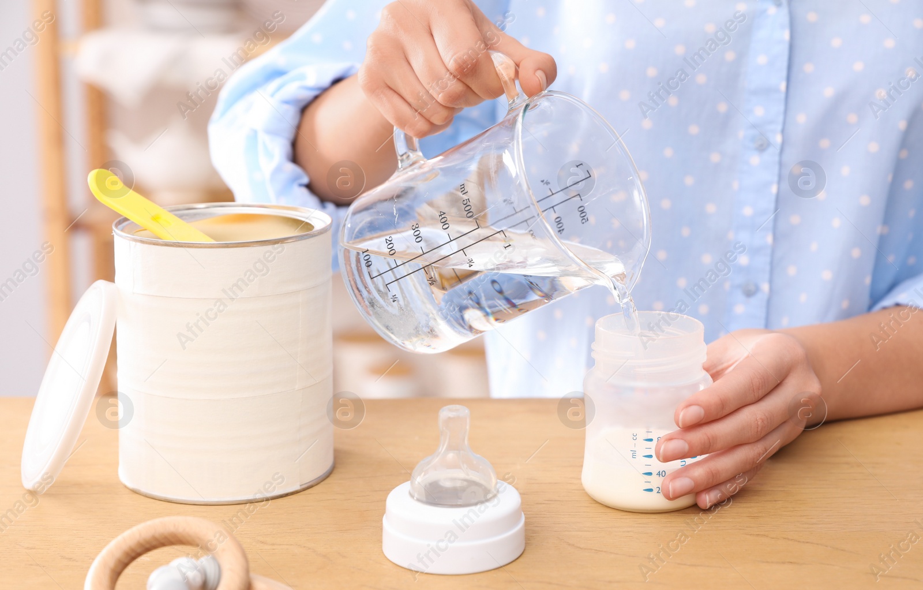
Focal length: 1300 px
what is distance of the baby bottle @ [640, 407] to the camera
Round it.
Approximately 23 in

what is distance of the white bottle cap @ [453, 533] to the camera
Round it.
Approximately 21 in

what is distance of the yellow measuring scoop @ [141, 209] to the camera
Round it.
Approximately 23 in

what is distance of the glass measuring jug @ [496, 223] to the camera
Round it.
Approximately 21 in

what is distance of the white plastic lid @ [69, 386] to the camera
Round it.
Approximately 23 in

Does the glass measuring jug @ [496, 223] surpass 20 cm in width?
No

